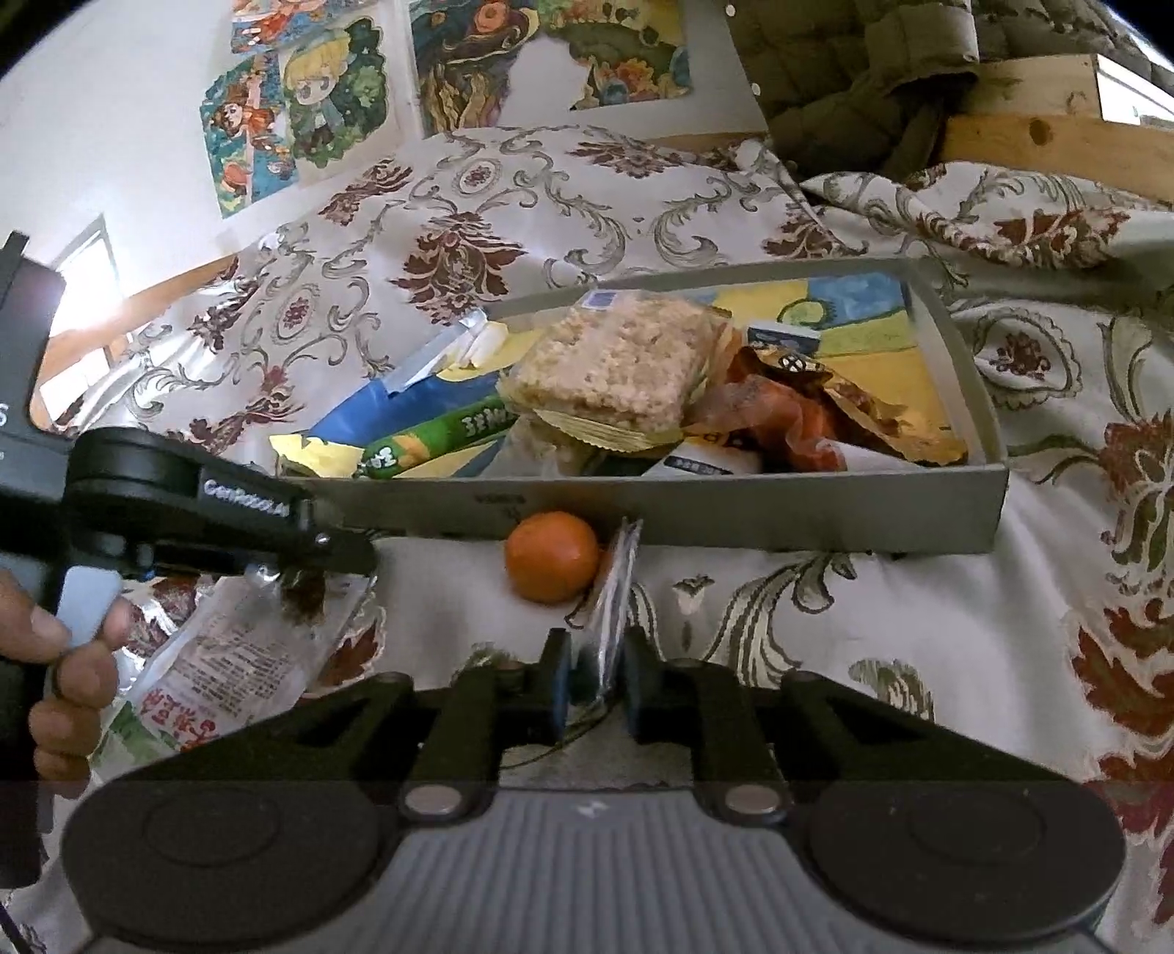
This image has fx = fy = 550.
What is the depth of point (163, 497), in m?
0.107
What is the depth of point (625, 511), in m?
0.188
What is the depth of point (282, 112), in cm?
80.0
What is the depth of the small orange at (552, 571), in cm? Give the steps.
Real size ≈ 3.2 cm
Endpoints: (552, 511), (552, 604)
Size in pixels = 604 − 511 = 93 px
Depth = focal length × real size ÷ size in pixels = 550 × 3.2 ÷ 93 = 18.9 cm
